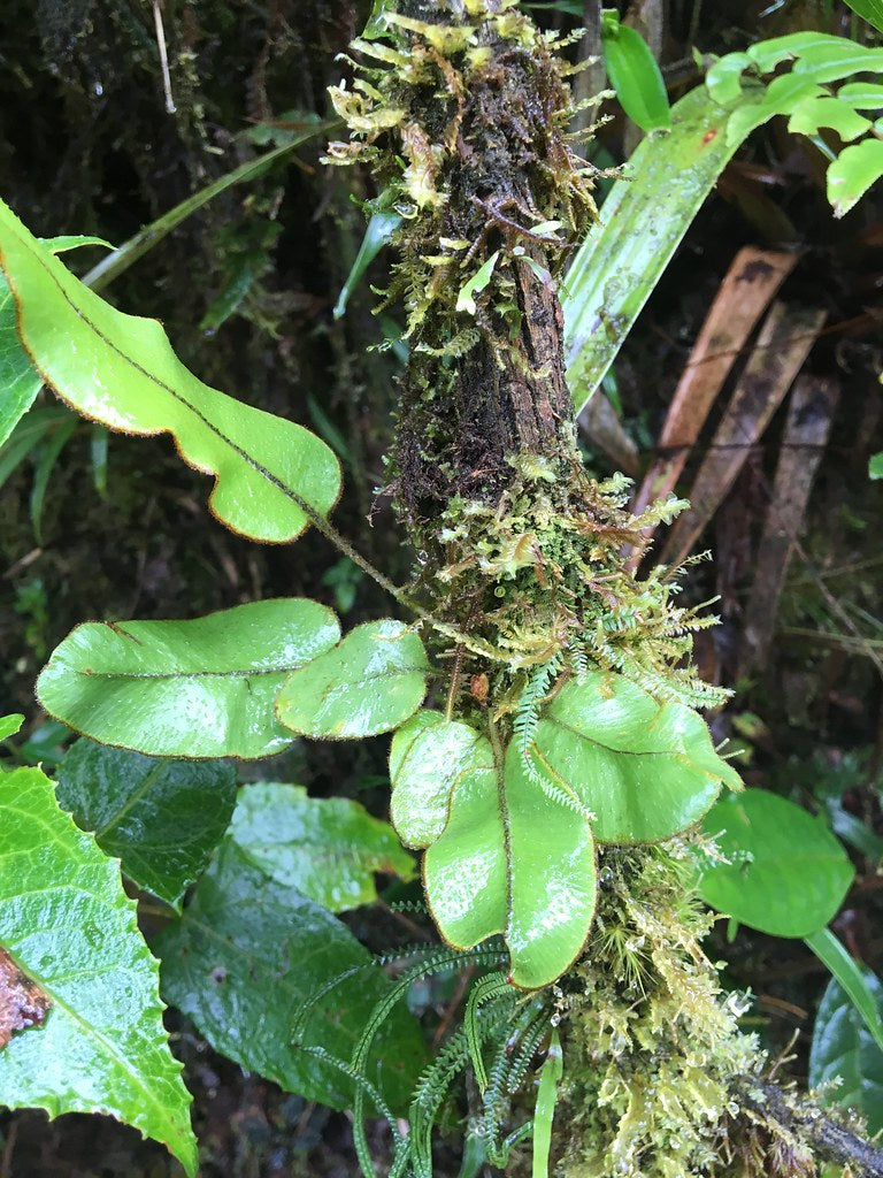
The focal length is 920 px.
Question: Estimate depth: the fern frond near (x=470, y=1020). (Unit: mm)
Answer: 351 mm

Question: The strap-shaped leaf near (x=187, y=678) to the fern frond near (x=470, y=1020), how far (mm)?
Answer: 169 mm

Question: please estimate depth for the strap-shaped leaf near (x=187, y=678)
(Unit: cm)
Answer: 34.4 cm

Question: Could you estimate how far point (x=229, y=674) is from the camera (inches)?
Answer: 13.8 in

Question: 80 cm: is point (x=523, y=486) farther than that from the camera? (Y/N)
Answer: N

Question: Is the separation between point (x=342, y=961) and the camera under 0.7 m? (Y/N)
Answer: Y

